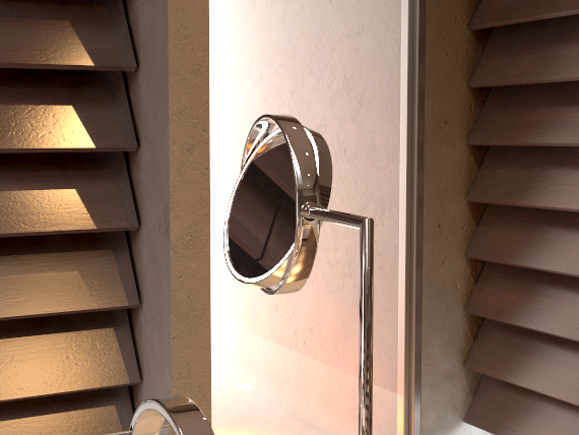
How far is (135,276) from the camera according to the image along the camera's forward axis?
2199mm

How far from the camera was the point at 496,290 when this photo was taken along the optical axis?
3027 millimetres

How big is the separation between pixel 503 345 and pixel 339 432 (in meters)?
0.61

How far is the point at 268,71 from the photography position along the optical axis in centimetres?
269

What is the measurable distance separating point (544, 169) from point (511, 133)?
0.50ft

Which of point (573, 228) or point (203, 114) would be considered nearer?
point (203, 114)

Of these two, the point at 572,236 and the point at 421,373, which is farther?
the point at 421,373

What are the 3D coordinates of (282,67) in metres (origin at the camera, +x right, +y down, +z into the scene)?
(-0.02, -0.45, 2.71)

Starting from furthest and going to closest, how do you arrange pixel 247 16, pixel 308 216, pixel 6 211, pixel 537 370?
pixel 537 370 > pixel 247 16 > pixel 6 211 > pixel 308 216

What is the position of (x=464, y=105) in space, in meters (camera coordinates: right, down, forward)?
(0.58, -0.37, 3.04)

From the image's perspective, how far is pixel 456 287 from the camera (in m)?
3.08

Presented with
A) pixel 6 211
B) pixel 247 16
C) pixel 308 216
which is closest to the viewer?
pixel 308 216

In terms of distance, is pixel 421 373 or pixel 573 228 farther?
pixel 421 373

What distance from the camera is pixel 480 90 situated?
121 inches

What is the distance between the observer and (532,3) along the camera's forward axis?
2.80m

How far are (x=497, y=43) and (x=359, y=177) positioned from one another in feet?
2.14

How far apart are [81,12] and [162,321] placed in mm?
753

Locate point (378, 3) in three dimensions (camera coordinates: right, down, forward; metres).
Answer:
(0.28, -0.68, 2.87)

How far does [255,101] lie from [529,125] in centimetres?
86

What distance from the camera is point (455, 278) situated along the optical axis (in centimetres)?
308

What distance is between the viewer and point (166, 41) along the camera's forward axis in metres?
1.97

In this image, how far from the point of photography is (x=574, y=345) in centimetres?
280

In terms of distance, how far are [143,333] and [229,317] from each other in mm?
548
